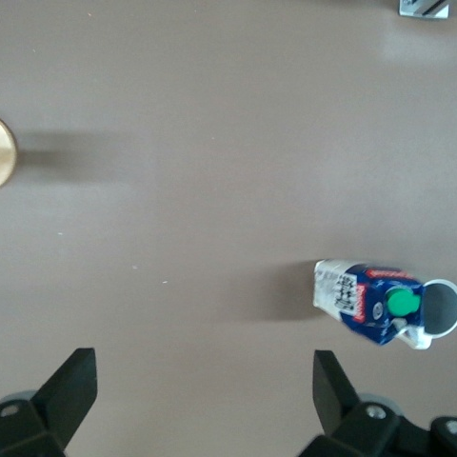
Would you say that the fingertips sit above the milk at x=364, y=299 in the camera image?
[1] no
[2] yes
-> [1]
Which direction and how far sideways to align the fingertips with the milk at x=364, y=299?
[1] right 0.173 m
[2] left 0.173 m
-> [1]
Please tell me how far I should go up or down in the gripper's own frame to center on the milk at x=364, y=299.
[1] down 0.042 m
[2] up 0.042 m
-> [1]
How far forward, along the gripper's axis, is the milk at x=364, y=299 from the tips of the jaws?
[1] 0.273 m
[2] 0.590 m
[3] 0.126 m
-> [1]
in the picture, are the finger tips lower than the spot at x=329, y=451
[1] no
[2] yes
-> [1]
